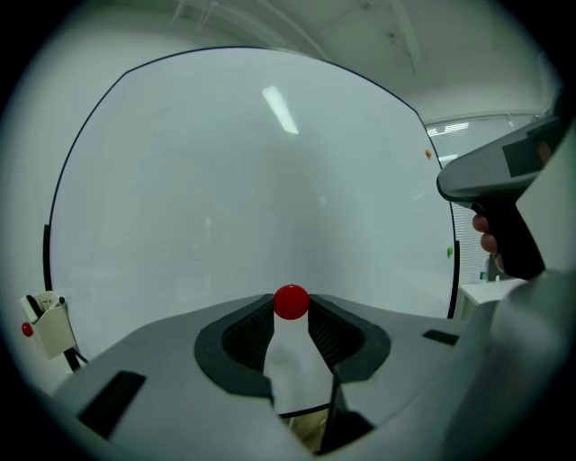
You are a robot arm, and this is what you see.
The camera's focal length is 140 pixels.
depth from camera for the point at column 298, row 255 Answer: 161 mm
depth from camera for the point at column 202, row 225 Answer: 141 mm
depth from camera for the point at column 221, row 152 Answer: 155 mm
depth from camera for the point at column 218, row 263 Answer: 140 mm
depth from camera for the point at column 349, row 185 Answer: 192 mm
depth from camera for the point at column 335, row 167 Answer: 190 mm
